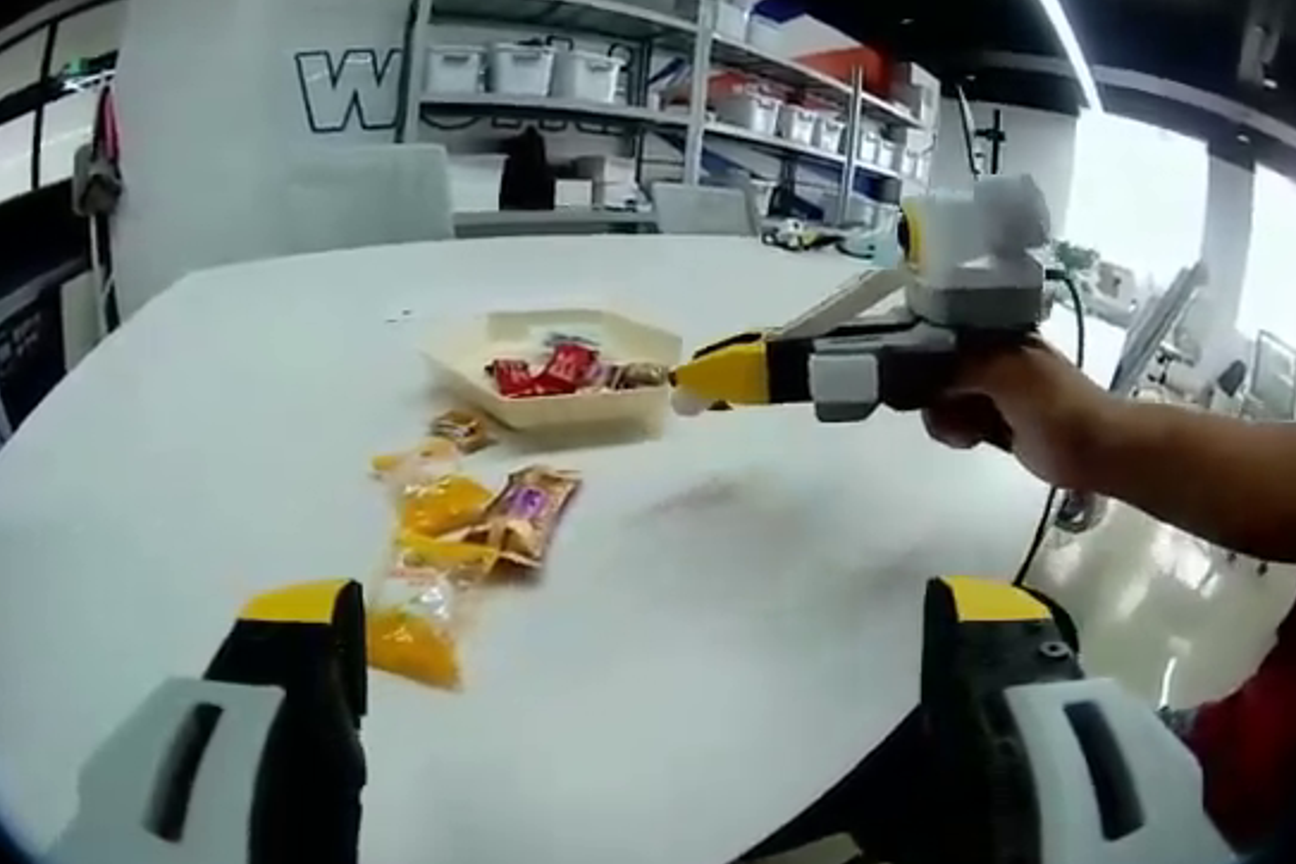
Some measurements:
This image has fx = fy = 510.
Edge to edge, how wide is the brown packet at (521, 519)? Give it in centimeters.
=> About 3.4 cm.
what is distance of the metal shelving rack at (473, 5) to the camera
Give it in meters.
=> Its depth is about 1.959 m.
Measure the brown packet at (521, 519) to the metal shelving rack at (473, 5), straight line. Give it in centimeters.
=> About 266.7 cm apart.
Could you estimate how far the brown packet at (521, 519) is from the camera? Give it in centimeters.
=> Its depth is about 23.3 cm.
